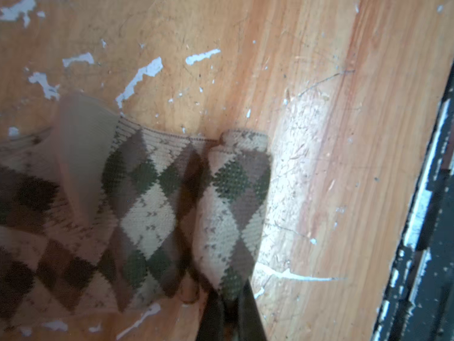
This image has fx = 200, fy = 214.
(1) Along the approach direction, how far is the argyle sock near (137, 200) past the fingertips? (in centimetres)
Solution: 2.1 cm.
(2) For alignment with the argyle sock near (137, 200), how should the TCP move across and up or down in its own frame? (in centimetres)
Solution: 4.2 cm left, 3.3 cm up.
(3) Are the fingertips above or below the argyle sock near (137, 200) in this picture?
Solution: Below.
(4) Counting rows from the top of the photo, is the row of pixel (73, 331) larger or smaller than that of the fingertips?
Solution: Larger.
